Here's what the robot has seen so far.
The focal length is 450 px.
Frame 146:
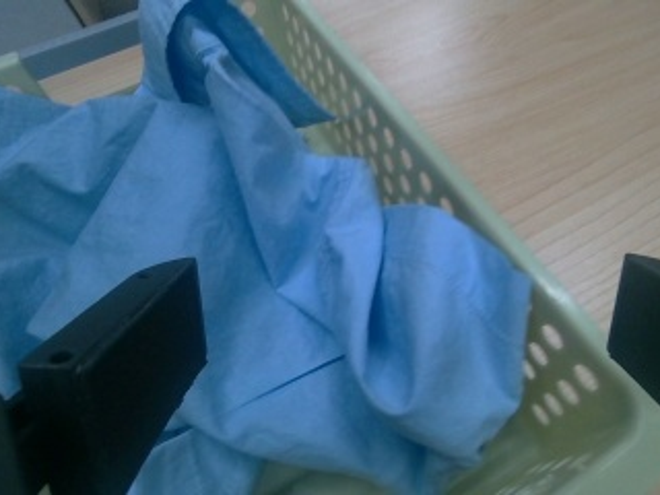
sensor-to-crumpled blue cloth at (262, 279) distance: 0.197 meters
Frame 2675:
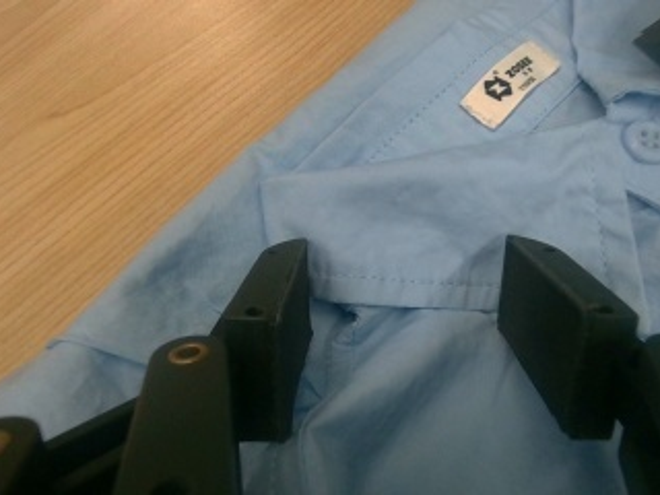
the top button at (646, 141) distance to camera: 0.104 meters
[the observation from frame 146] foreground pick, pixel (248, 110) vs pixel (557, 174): Pixel (248, 110)
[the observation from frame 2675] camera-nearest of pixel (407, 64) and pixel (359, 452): Pixel (359, 452)
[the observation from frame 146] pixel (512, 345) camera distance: 0.139 meters
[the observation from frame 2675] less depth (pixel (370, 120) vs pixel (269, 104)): Pixel (370, 120)
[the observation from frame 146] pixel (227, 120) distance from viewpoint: 0.173 meters
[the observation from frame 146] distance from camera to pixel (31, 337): 0.199 meters
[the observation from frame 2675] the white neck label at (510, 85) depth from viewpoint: 0.115 meters
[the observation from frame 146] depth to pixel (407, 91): 0.308 meters
